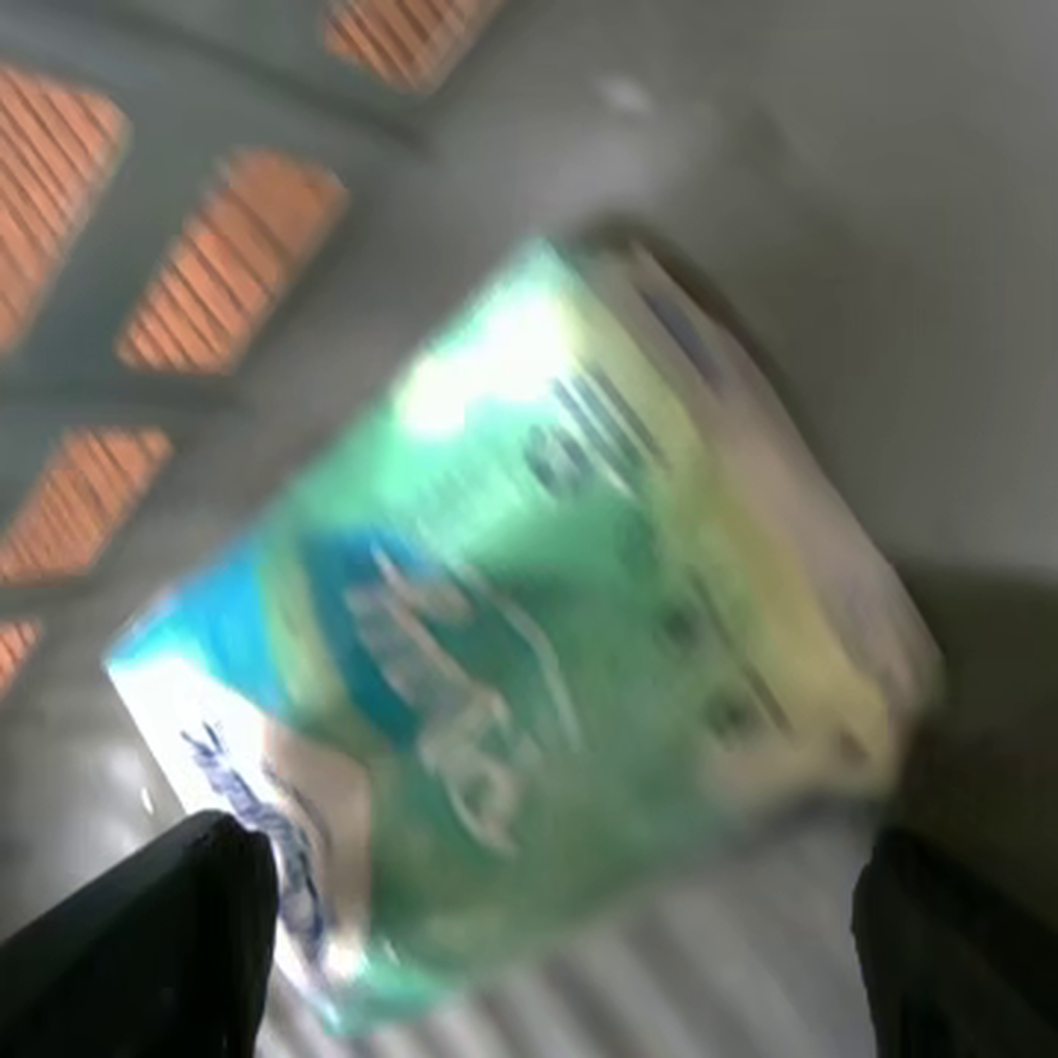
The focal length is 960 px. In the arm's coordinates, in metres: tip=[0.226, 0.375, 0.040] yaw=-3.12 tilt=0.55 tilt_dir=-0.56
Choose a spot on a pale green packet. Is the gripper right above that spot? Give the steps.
Pale green packet: pixel (548, 642)
Going straight down, the gripper lands at: (551, 870)
Error right in the picture ~ 0.004 m
Error up in the picture ~ 0.026 m
Picture right, in the arm's axes = (cos(yaw), sin(yaw)) = (cos(-3.12), sin(-3.12)) = (-1.000, -0.022)
Picture up, in the arm's axes = (-sin(yaw), cos(yaw)) = (0.022, -1.000)
Move = error right * picture right + error up * picture up = 0.004 * (-1.000, -0.022) + 0.026 * (0.022, -1.000) = (-0.003, -0.026) m
Goal = tip + move = (0.226, 0.375) + (-0.003, -0.026) = (0.223, 0.349) m
Distance to move = sqrt((-0.003)**2 + (-0.026)**2) = 0.026 m
Lined up (within 0.02 m)? 0.026 >= 0.02, so no
